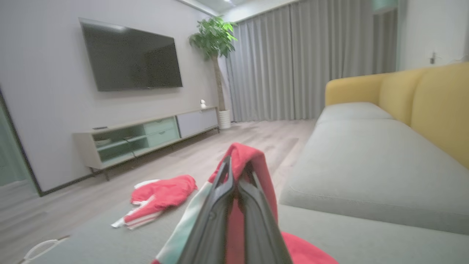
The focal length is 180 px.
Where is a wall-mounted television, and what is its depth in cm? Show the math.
Position in the image: (132, 55)
Edges: (129, 28), (132, 89)
Apparent span = √((132 - 129)² + (89 - 28)²) = 61 px
Physical span ≈ 71.5 cm
Depth = focal length · physical span / apparent span = 180 · 71.5 / 61 = 211.0 cm
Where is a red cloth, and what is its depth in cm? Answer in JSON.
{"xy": [306, 254], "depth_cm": 25.7}
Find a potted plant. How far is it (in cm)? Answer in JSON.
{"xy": [212, 39], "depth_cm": 302.5}
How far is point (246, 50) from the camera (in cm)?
374.8
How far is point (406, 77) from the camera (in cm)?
131.1
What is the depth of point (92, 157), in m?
1.688
